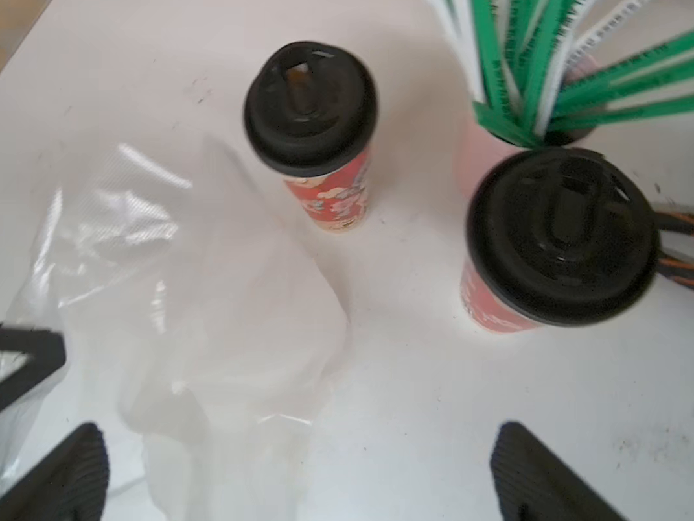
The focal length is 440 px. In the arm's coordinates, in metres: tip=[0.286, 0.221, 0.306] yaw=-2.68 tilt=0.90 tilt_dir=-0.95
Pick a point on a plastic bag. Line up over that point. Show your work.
Plastic bag: at (205, 438)
Going straight down, the gripper lands at: (369, 424)
Gap right in the image: about -0.144 m
Gap up in the image: about -0.011 m
Image right, in the arm's axes = (cos(yaw), sin(yaw)) = (cos(-2.68), sin(-2.68)) = (-0.895, -0.445)
Image up, in the arm's axes = (-sin(yaw), cos(yaw)) = (0.445, -0.895)
Move = gap right * image right + gap up * image up = -0.144 * (-0.895, -0.445) + (-0.011) * (0.445, -0.895) = (0.124, 0.074) m
Target = tip + move = (0.286, 0.221) + (0.124, 0.074) = (0.410, 0.295) m
Length of the move = sqrt(0.124^2 + 0.074^2) = 0.144 m
Lined up already (within 0.02 m)? 0.144 >= 0.02, so no
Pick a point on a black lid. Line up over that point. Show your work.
Black lid: at (560, 216)
Going straight down, the gripper lands at: (369, 424)
Gap right in the image: about 0.108 m
Gap up in the image: about 0.091 m
Image right, in the arm's axes = (cos(yaw), sin(yaw)) = (cos(-2.68), sin(-2.68)) = (-0.895, -0.445)
Image up, in the arm's axes = (-sin(yaw), cos(yaw)) = (0.445, -0.895)
Move = gap right * image right + gap up * image up = 0.108 * (-0.895, -0.445) + 0.091 * (0.445, -0.895) = (-0.056, -0.130) m
Target = tip + move = (0.286, 0.221) + (-0.056, -0.130) = (0.230, 0.091) m
Length of the move = sqrt((-0.056)^2 + (-0.130)^2) = 0.142 m
Lined up already (within 0.02 m)? 0.142 >= 0.02, so no
